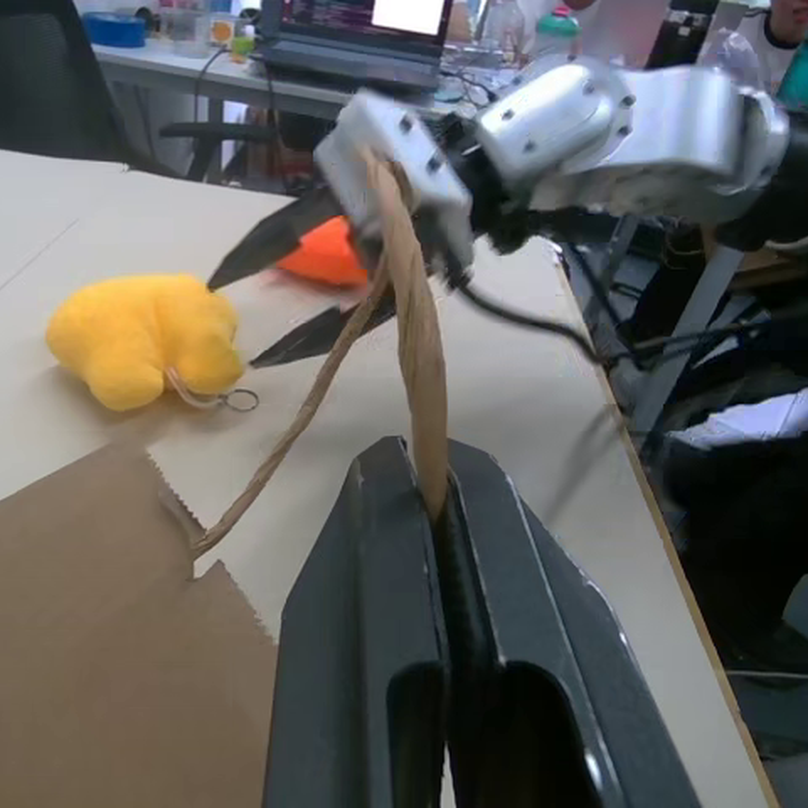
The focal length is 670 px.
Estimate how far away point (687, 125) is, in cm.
27.9
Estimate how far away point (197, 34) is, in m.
1.170
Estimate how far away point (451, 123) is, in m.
0.297
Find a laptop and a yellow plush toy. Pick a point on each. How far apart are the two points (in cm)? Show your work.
Laptop: pixel (379, 42), depth ≈ 110.6 cm
Yellow plush toy: pixel (122, 332), depth ≈ 35.2 cm
Difference in the image plane ≈ 60.3 cm
Depth difference = 110.6 - 35.2 = 75.4 cm
Total distance = √(difference in the image plane² + depth difference²) = √(60.3² + 75.4²) = 96.5 cm
